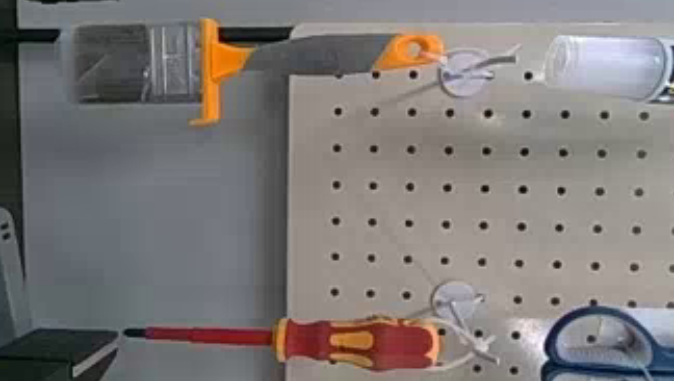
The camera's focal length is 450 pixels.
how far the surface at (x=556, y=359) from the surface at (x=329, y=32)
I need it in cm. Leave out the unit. 27.9
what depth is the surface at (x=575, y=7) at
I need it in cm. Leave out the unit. 36.1
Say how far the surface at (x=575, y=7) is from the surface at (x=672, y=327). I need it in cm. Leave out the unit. 24.9
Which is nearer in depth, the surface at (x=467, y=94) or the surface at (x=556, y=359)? surface at (x=556, y=359)
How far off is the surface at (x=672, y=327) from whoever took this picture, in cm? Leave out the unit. 27.7
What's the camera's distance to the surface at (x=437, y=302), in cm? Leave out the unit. 36.1
